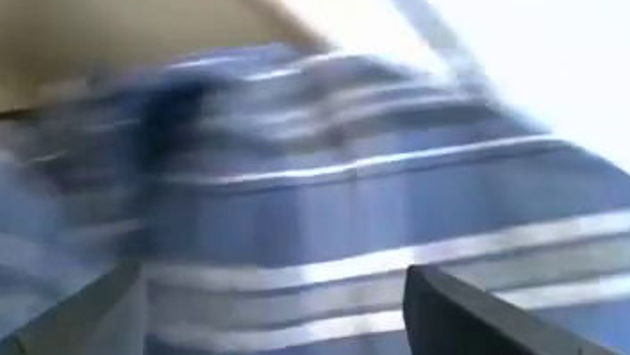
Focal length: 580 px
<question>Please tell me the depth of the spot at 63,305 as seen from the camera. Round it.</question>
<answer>0.08 m.</answer>
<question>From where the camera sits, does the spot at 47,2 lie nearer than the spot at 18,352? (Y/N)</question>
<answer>N.</answer>
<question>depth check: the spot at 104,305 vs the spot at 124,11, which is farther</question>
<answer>The spot at 124,11.</answer>
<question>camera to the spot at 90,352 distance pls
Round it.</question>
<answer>0.07 m.</answer>
